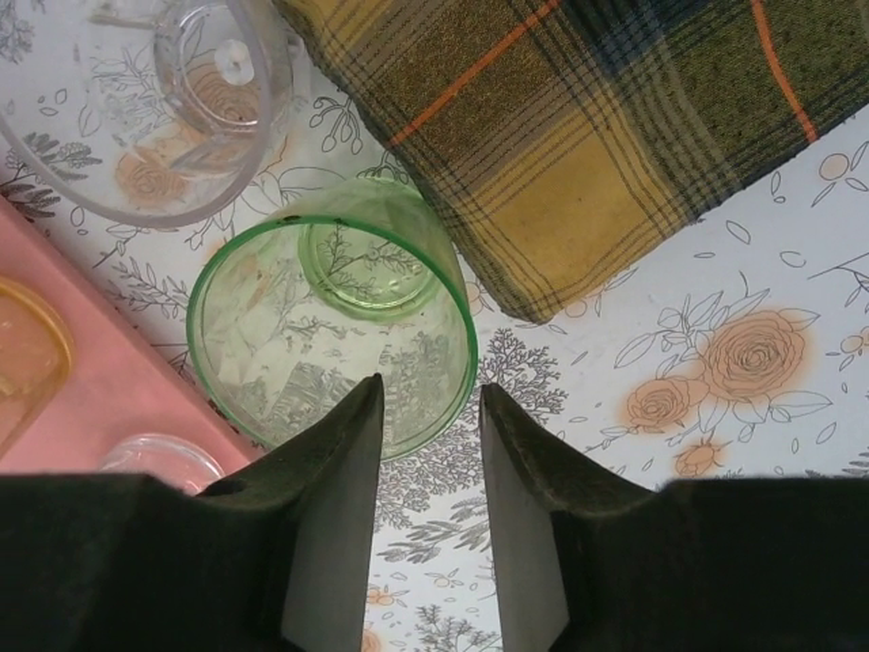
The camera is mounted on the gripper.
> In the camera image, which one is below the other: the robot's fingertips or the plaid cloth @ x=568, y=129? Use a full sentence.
In the camera image, the robot's fingertips are below the plaid cloth @ x=568, y=129.
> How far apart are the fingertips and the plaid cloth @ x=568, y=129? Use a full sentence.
The straight-line distance between the gripper tips and the plaid cloth @ x=568, y=129 is 81 mm.
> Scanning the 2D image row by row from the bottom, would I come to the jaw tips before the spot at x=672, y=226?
Yes.
